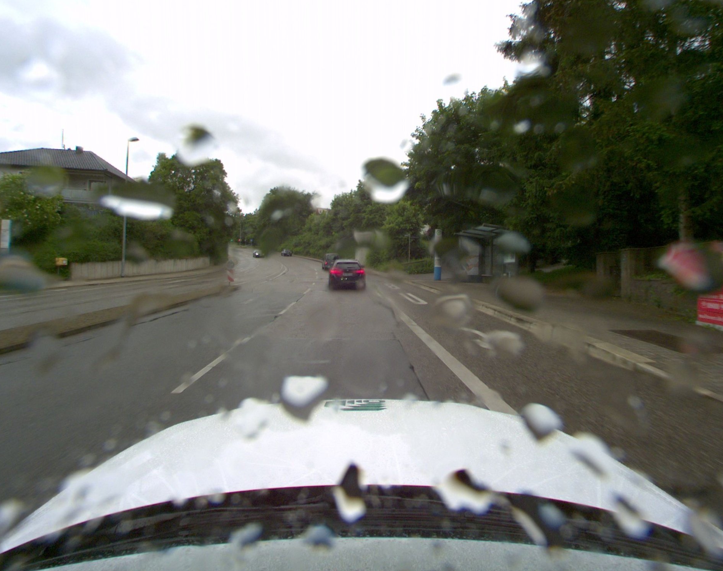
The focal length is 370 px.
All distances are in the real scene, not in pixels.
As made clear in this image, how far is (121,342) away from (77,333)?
144cm

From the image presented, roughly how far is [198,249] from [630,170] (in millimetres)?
39883

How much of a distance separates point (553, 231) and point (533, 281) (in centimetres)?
631

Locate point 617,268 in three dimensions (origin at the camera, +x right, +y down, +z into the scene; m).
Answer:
(9.73, -0.66, 14.50)

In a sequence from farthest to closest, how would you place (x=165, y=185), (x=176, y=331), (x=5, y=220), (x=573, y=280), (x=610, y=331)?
(x=165, y=185) > (x=5, y=220) > (x=573, y=280) > (x=176, y=331) > (x=610, y=331)

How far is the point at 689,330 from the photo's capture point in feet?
24.5

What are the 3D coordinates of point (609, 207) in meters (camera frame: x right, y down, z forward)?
(10.32, -3.22, 15.65)

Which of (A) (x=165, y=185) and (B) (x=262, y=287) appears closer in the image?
(B) (x=262, y=287)

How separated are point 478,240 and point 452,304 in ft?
37.2

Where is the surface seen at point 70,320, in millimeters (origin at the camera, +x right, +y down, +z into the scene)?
(-6794, 794, 8575)

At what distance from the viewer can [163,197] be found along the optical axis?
38.2m

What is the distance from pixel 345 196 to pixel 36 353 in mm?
72187

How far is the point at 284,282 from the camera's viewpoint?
24.2 meters

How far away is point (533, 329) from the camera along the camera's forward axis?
8.26 metres

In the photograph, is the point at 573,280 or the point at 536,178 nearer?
the point at 536,178

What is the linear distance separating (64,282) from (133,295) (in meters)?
10.5

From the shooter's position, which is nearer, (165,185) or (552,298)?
(552,298)

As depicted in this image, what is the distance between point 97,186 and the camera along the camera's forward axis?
3662 centimetres

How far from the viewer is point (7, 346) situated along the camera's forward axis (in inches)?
239

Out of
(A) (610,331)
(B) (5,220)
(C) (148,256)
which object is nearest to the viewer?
(A) (610,331)

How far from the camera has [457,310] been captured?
11420 millimetres

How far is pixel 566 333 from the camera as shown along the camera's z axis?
23.2ft

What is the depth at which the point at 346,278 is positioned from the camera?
1792 cm
